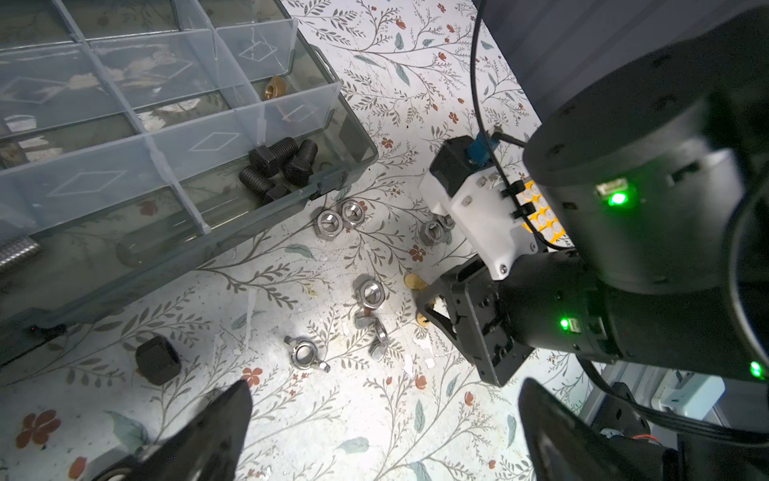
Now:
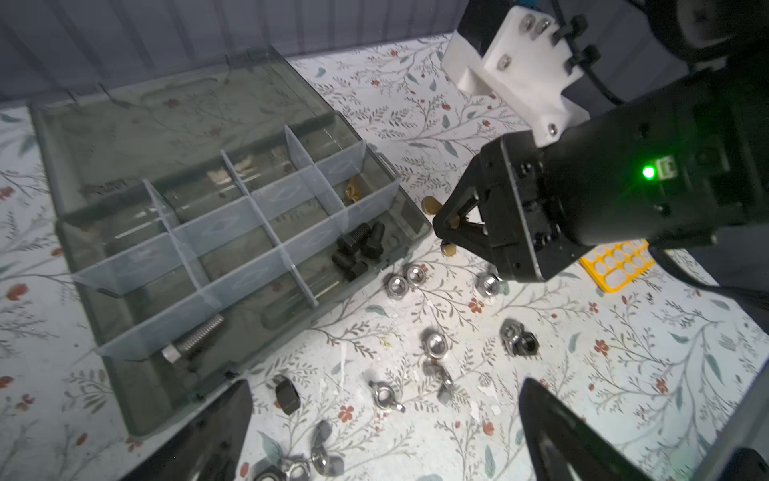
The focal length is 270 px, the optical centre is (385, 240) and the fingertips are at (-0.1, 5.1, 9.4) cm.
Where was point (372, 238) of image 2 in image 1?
[299, 157]
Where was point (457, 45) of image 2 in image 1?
out of view
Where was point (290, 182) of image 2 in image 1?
[170, 48]
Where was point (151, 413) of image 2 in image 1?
out of view
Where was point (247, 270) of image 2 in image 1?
[82, 165]
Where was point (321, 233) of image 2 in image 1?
[221, 134]
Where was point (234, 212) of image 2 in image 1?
[64, 74]
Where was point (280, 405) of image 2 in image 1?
[144, 372]
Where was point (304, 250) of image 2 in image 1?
[194, 157]
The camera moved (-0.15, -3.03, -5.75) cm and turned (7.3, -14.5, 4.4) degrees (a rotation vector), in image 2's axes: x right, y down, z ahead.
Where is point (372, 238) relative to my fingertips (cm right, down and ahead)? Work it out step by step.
Same point in image 1: (299, 157)
Lens distortion: small, but non-square pixels can throw off triangulation
Estimated depth ≈ 31.6 cm
Right of the camera = (x − centre x) × depth / focal length = (372 − 385) × 31.6 / 270 = -1.5 cm
Down from the camera = (y − centre y) × depth / focal length = (238 − 240) × 31.6 / 270 = -0.2 cm
Offset = (right, down, depth) − fingertips = (-1.5, -0.2, 31.6) − (-0.1, 5.1, 9.4) = (-1.4, -5.3, 22.2) cm
Between the fingers? no
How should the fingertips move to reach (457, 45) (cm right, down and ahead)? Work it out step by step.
Same point in image 1: out of view, so can't triangulate
Estimated depth ≈ 16.1 cm
Right of the camera ≈ 4.3 cm
Down from the camera ≈ -10.9 cm
Offset = (right, down, depth) − fingertips = (4.3, -10.9, 16.1) − (-0.1, 5.1, 9.4) = (4.4, -16.0, 6.7) cm
Between the fingers? no
